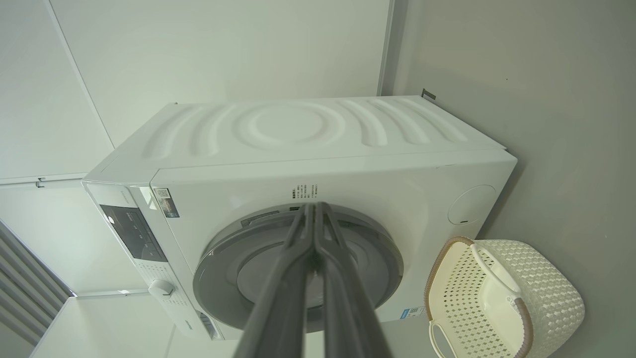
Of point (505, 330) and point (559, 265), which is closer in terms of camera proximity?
point (559, 265)

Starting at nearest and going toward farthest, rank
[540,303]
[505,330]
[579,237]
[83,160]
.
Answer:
1. [540,303]
2. [579,237]
3. [505,330]
4. [83,160]

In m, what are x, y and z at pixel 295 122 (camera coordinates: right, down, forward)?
(-0.044, -0.116, 0.521)

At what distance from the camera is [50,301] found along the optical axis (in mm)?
1131

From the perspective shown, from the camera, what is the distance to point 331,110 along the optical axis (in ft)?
1.889

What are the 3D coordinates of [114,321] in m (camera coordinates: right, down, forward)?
(-1.000, 0.714, 1.177)

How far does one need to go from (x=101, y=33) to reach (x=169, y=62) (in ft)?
0.635

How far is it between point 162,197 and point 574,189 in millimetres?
674

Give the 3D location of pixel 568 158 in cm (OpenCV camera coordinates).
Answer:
(43.6, -3.2, 41.0)

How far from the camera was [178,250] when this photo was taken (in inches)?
17.11

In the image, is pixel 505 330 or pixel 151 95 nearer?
pixel 505 330

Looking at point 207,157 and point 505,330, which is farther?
point 505,330

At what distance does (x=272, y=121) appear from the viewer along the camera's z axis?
52.3 centimetres

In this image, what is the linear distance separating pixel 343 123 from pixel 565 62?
1.254 ft

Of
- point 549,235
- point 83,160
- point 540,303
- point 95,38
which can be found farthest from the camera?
point 83,160

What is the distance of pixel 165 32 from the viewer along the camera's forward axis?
0.737 metres

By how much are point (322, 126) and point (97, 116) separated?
80.3cm

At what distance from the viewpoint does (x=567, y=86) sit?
39.8 cm

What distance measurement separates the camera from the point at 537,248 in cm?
46.8

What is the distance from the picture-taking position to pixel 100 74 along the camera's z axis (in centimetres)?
76.1

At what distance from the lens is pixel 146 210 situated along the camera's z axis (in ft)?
1.268

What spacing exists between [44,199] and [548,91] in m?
1.583

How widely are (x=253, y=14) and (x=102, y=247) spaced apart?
3.881 ft
